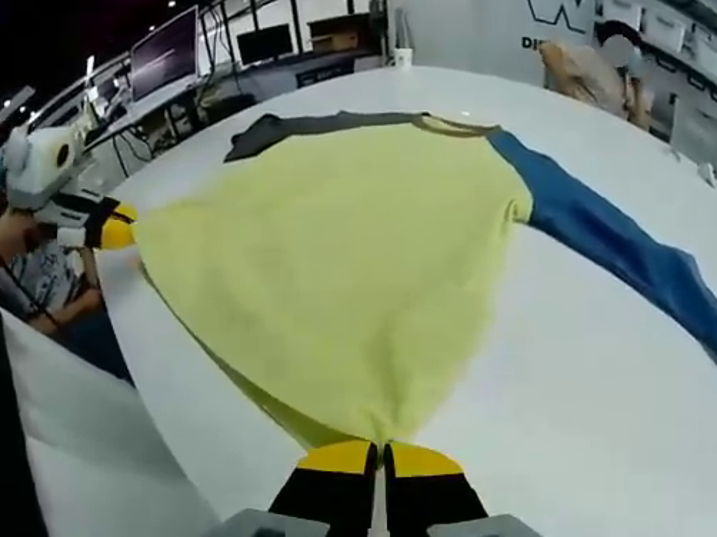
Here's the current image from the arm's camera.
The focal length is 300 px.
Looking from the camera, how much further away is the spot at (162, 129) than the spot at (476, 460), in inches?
122.4

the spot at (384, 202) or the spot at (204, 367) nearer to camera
spot at (204, 367)

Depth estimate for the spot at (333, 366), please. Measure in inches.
6.0

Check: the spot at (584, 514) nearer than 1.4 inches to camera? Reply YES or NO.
NO

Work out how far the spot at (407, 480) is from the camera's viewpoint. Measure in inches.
2.7

